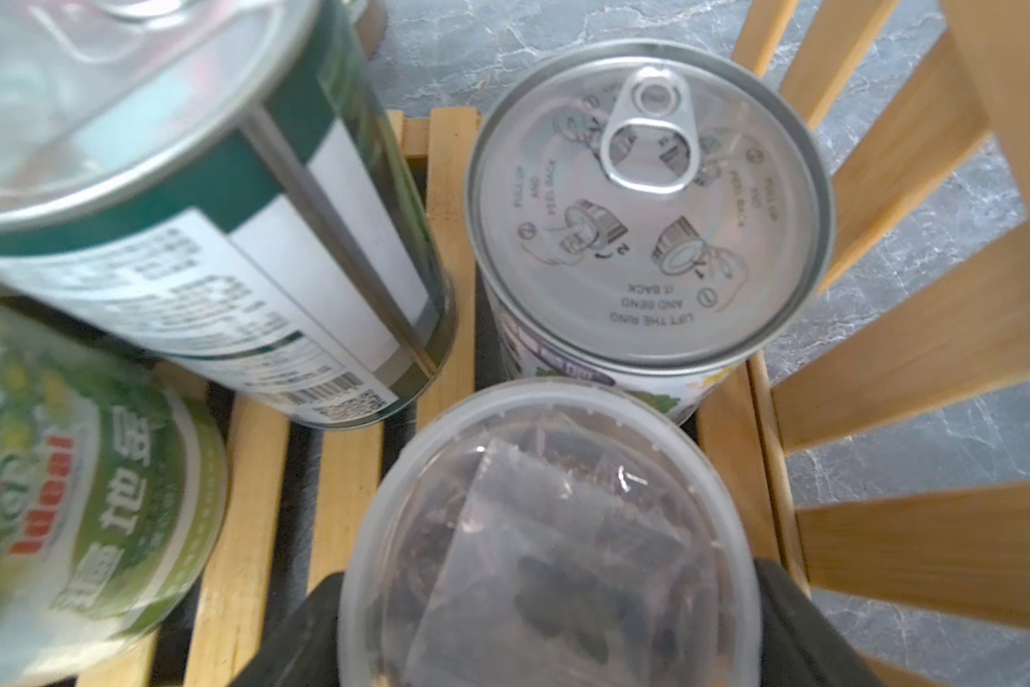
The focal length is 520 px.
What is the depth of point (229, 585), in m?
0.157
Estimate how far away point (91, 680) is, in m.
0.148
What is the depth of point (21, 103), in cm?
7.5
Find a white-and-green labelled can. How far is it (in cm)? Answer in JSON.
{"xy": [653, 198], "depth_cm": 11.2}
